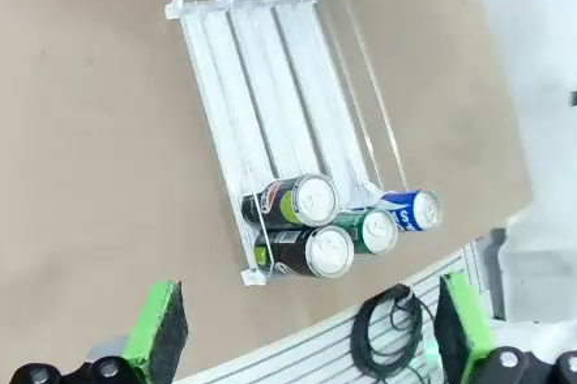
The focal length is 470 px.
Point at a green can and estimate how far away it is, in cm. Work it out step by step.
Location: (374, 230)
Edge pixels: (365, 210), (365, 252)
Size in the image = 252 − 210 = 42 px
Actual size ≈ 4.6 cm
Distance from the camera = focal length × actual size / size in the image = 470 × 4.6 / 42 = 51.5 cm
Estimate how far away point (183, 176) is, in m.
0.578
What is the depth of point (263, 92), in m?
0.635
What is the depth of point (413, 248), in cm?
70.7
